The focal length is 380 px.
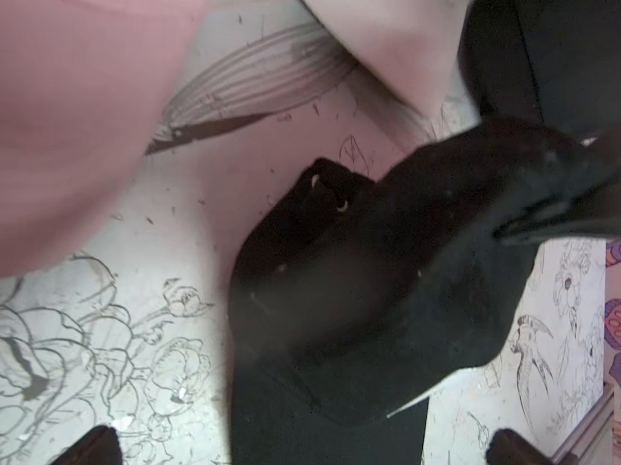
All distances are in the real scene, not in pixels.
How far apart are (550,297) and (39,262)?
1.611 ft

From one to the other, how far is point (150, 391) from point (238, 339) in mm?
43

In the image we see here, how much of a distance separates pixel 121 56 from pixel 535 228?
0.508ft

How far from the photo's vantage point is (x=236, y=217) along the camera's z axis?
0.602 ft

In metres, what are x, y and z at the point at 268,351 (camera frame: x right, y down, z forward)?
(-0.020, 0.052, 0.177)

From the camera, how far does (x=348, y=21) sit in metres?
0.203

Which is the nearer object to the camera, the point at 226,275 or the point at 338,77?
the point at 226,275

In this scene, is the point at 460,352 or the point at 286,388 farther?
the point at 286,388

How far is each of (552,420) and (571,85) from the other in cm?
36.2

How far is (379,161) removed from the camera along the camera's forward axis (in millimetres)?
248

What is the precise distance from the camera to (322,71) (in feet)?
0.708

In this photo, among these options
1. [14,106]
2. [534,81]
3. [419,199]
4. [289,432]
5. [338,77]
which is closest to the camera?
[14,106]

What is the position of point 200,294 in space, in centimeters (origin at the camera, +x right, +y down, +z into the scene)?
(-5.1, 2.7, 17.3)

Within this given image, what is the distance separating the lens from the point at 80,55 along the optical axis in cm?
10.8

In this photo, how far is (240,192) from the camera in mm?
184

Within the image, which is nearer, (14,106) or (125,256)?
(14,106)

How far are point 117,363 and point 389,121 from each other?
0.671ft

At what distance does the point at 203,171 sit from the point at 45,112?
71 mm

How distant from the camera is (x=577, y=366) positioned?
1.672 ft

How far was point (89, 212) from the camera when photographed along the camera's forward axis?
132 millimetres

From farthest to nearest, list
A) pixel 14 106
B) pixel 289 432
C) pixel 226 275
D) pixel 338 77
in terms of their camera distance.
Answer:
pixel 338 77
pixel 289 432
pixel 226 275
pixel 14 106

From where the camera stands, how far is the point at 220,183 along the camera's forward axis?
17.8 cm

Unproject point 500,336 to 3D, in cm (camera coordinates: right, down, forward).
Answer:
(8.0, 4.1, 16.1)
